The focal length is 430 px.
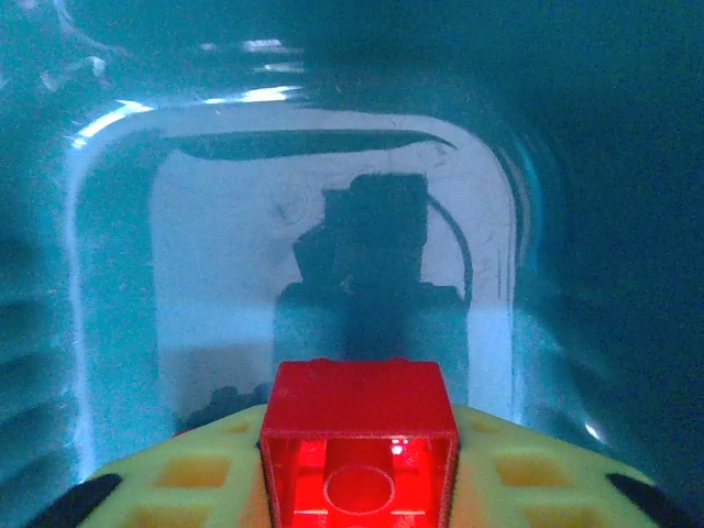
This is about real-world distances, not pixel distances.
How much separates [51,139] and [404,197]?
0.318 ft

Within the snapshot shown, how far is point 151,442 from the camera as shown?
131 mm

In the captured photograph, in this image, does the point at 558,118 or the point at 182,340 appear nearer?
the point at 558,118

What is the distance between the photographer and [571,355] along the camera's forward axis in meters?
0.11

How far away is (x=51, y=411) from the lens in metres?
0.13

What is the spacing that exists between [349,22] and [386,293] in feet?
0.22

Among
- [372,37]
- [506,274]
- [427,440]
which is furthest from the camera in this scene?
[506,274]

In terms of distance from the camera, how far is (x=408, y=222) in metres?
0.12

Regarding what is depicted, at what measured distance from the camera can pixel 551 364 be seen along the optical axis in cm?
11.3

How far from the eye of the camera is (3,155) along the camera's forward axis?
0.11 meters

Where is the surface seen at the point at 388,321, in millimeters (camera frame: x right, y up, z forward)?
(10, -15, 122)

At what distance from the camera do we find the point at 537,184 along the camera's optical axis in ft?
0.36

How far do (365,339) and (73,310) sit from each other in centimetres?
8.7

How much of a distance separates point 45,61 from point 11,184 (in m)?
0.04

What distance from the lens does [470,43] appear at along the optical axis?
0.09 metres

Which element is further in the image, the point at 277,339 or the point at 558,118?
the point at 277,339

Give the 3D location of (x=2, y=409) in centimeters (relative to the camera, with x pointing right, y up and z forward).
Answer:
(-9.4, -3.8, 11.4)
